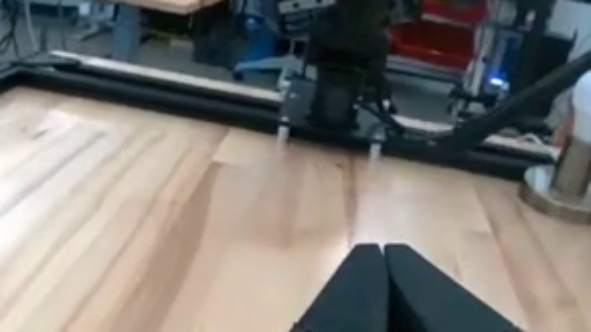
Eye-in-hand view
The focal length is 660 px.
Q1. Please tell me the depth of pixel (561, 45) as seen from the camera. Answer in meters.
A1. 3.744 meters

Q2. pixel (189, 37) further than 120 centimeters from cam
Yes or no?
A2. yes

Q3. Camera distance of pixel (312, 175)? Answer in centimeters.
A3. 66.8 centimeters

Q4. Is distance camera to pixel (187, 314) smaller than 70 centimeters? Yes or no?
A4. yes

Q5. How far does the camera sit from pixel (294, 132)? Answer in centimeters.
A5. 75.7 centimeters

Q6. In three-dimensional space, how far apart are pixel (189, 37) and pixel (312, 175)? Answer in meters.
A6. 1.774 meters

